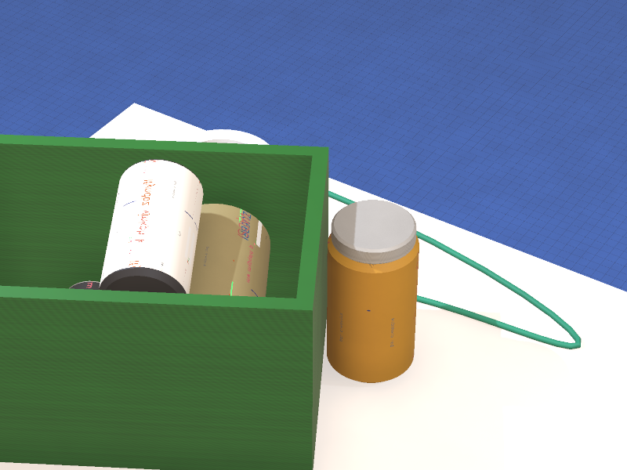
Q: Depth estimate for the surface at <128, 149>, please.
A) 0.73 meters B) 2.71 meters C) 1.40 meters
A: C
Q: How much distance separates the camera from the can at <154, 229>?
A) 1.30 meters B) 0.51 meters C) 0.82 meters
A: A
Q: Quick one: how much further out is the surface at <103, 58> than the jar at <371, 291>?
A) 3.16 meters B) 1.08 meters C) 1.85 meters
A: C
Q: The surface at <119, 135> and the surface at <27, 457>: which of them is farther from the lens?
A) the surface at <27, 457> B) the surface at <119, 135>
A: B
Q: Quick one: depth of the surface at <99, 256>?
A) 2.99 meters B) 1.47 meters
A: B
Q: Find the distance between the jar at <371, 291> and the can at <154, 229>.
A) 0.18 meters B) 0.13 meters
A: A
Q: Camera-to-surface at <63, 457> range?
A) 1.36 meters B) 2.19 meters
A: A
